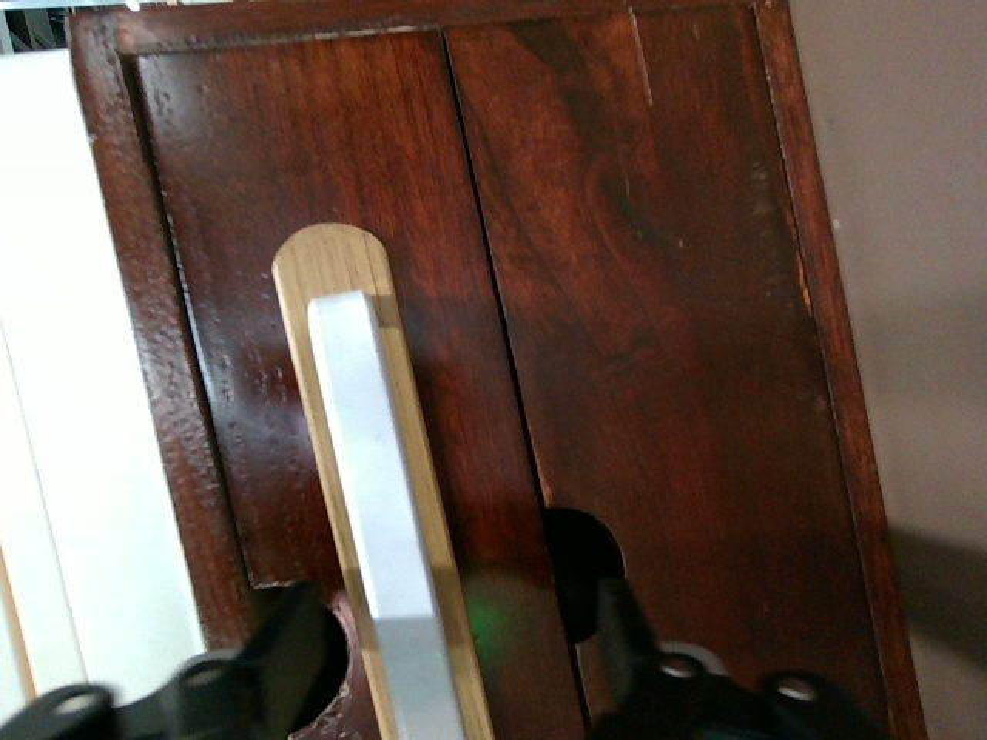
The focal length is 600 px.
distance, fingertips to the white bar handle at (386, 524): 4 cm
